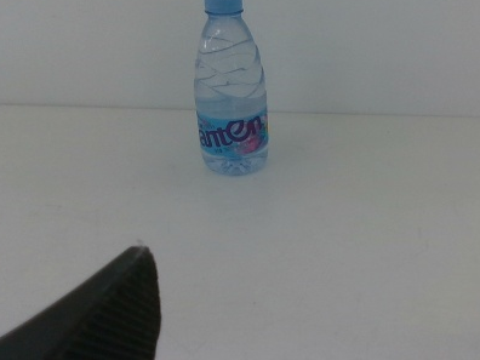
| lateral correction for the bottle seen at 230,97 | Left by 6.5 centimetres. |
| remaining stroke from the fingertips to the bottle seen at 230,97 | 36.7 centimetres. |
